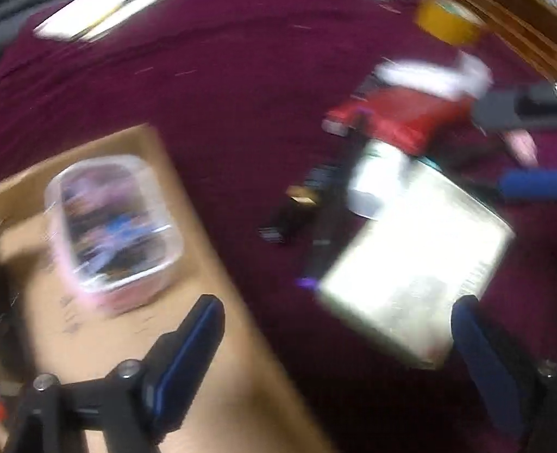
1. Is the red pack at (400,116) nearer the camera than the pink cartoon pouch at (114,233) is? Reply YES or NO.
NO
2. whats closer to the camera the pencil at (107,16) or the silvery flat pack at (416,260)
the silvery flat pack
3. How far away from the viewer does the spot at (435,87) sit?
~280 mm
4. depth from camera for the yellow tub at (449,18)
~403 mm
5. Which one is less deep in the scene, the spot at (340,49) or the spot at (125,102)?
the spot at (125,102)
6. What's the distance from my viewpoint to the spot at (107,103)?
~281 mm
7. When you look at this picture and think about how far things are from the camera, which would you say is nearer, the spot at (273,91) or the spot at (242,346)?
the spot at (242,346)
